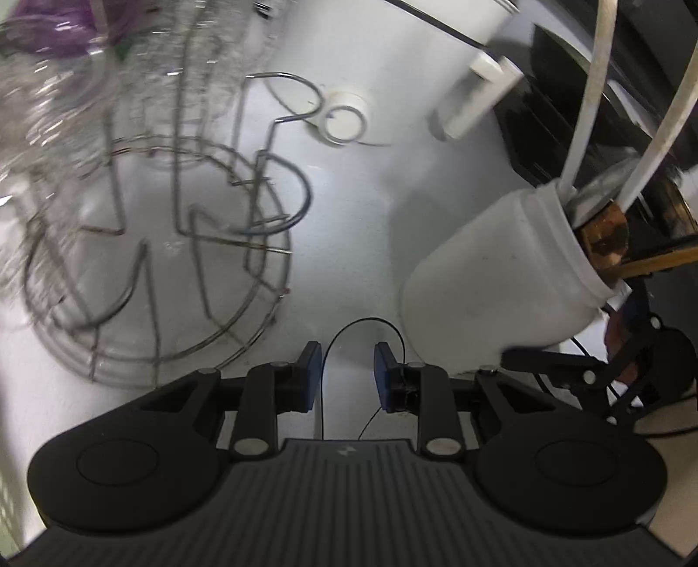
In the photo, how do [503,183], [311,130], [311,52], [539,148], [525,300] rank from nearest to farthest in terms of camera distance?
[525,300] < [311,52] < [311,130] < [503,183] < [539,148]

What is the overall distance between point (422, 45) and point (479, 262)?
150 mm

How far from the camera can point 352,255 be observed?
8.51 inches

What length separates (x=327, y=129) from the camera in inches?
8.94

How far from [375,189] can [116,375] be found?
22.1 centimetres

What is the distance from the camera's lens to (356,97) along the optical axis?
0.214 meters

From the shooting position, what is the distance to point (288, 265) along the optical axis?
0.192 metres

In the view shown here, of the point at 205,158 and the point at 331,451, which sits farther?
the point at 205,158

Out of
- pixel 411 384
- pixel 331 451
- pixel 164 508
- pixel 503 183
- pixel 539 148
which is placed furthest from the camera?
pixel 539 148

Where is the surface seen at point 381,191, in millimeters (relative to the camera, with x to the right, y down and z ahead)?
(28, -68, 258)

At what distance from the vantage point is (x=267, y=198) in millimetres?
206

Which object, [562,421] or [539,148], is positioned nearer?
[562,421]

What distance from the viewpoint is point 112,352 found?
0.126 metres

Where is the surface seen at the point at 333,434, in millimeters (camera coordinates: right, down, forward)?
(-7, 83, 158)

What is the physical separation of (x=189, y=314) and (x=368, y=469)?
0.131m

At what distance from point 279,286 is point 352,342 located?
0.053 meters

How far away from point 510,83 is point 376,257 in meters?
0.224

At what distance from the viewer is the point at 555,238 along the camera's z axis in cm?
12.1

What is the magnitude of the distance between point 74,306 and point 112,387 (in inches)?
1.82

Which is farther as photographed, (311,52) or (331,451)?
(311,52)

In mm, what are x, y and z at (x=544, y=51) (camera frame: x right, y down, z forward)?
(363, -414, 416)

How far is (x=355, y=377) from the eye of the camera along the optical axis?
0.588 ft

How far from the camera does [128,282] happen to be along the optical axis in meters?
0.144
